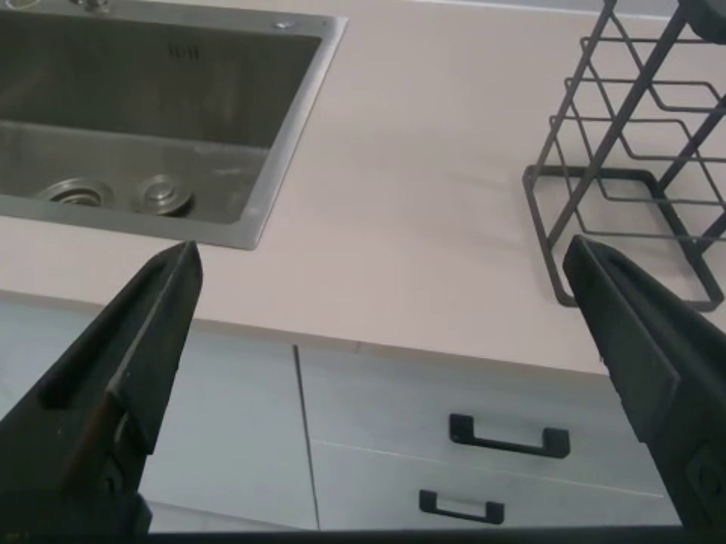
At what distance from the camera does pixel [102, 295] appear, in cm? Number only.
Answer: 35.2
Not the pixel distance, the real one: how far is pixel [424, 339] from pixel [377, 491], in cm? Number only.
Answer: 35.6
What distance separates pixel [27, 24] from the camera, in cm? Number only.
Answer: 62.4
Please report the distance between the lens and pixel [693, 177]. [cm] Number only.
Answer: 49.3
What's the z-distance of pixel [424, 339] from the camera, in cm? Number only.
Answer: 34.8
